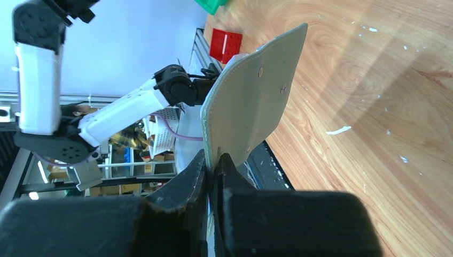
Input: Does the TCP fall short of the red block located at (225, 41) after 0.61 m along its heading?
A: No
B: Yes
Output: A
Input: how much left or right till im lined up with the red block located at (225, 41)
In m, please.
Output: 0.008 m to the right.
